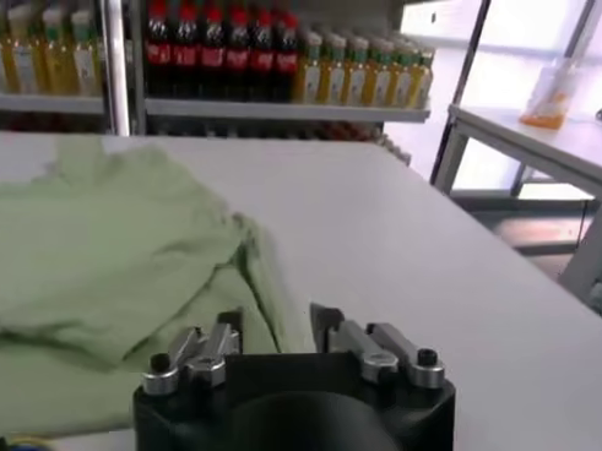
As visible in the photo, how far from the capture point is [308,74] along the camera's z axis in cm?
118.4

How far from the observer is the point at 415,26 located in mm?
1602

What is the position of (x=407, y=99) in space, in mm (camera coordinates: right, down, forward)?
(332, -395, 1309)

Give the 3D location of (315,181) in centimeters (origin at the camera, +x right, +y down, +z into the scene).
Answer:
(1.9, -6.0, 56.5)

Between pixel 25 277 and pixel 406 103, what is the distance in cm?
121.8

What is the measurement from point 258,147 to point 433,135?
157.4 cm

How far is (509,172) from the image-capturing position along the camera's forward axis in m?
2.440

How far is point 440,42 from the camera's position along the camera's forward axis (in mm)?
1809

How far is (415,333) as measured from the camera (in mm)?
329

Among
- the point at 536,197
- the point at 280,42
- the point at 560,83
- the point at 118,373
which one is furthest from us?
the point at 536,197

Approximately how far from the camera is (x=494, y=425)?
0.264 metres

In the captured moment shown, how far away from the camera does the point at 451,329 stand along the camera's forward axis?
1.115 feet

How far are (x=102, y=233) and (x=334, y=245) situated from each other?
0.235 m

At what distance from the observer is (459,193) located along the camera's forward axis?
7.959 feet

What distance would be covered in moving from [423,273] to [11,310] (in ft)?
1.163

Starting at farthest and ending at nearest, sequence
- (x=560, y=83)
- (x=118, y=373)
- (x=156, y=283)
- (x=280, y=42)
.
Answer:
(x=280, y=42), (x=560, y=83), (x=156, y=283), (x=118, y=373)

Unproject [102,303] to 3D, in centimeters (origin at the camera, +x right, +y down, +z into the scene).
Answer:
(-15.2, 6.0, 29.9)

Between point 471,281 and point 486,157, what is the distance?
7.091 ft

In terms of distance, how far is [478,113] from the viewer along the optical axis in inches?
43.45

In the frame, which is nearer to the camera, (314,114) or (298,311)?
(298,311)

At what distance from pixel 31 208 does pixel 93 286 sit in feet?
0.541

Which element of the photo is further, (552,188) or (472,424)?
(552,188)

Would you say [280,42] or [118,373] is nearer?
[118,373]
